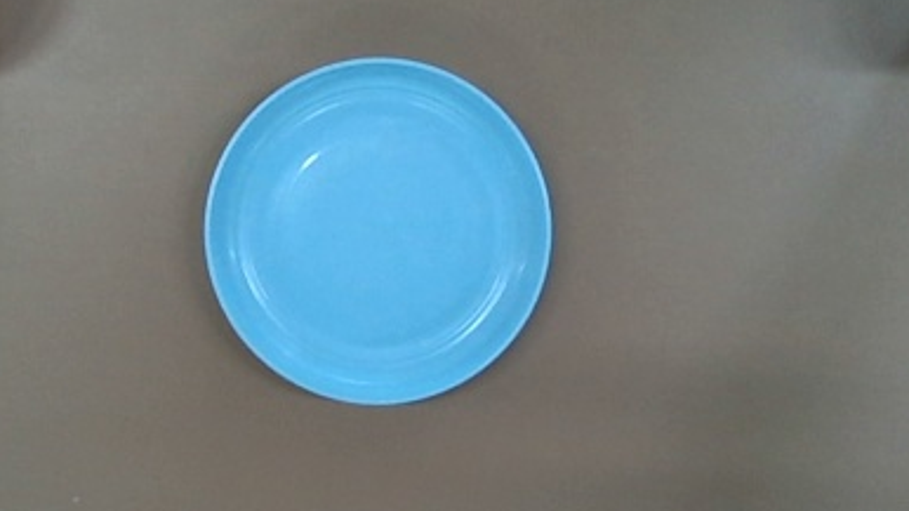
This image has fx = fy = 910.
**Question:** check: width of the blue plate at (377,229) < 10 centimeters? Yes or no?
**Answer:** No.

